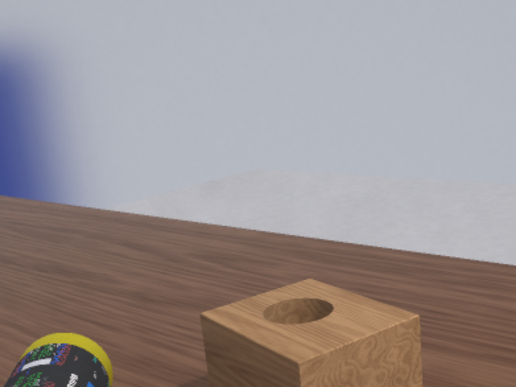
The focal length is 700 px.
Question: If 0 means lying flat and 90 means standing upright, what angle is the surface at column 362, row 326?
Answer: 0°

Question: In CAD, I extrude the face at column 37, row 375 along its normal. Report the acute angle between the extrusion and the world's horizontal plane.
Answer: 88°

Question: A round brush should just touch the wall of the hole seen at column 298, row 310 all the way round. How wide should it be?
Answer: 3.4cm

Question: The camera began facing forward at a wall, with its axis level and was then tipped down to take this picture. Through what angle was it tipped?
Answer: 11°

